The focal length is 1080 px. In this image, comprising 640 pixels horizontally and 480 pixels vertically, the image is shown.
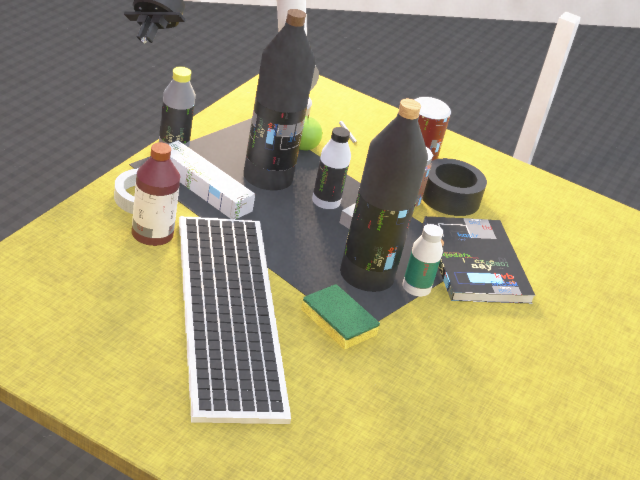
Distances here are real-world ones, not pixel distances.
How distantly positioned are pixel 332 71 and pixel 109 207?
2.30m

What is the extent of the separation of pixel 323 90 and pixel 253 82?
0.465 feet

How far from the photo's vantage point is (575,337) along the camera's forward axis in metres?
1.68

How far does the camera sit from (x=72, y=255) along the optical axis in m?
1.62

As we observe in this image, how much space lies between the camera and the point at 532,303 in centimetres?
172.6

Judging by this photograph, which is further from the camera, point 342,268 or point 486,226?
point 486,226

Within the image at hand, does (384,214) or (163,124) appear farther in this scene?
(163,124)

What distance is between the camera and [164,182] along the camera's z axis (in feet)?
5.30

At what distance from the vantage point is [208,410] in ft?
4.59

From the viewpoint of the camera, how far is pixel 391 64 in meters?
4.06

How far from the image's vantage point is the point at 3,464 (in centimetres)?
226.5

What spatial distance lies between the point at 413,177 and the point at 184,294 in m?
0.37

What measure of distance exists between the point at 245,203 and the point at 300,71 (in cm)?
23.2

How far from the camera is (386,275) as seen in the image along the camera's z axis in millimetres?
1668

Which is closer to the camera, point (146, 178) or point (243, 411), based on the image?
point (243, 411)

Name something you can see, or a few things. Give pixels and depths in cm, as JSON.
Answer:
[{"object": "book", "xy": [480, 262], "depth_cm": 176.2}]

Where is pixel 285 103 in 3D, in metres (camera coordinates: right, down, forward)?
(-0.056, -0.221, 1.753)

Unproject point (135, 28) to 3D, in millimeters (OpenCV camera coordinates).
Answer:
(-671, -770, 3935)
